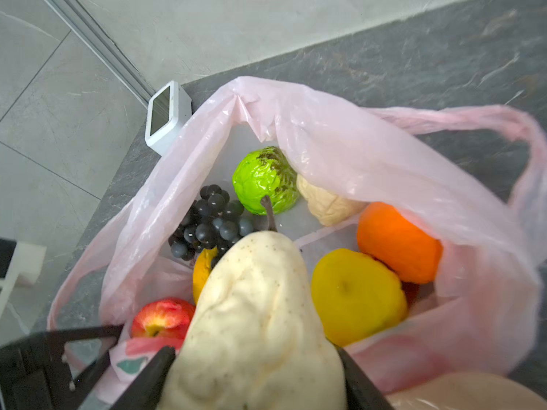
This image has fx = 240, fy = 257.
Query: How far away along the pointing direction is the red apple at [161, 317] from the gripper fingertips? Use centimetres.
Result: 9.9 centimetres
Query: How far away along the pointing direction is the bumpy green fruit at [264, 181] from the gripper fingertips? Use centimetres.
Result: 16.5 centimetres
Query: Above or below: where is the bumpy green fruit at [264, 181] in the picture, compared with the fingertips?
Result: Above
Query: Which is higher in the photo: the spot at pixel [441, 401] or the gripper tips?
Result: The gripper tips
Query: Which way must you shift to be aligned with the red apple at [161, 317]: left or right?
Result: Left
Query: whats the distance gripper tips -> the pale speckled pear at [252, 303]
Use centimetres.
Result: 3.1 centimetres
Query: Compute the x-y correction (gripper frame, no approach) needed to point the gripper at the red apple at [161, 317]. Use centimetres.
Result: Left: 8.1 centimetres and down: 8.6 centimetres
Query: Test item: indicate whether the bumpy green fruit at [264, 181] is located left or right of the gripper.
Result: Right
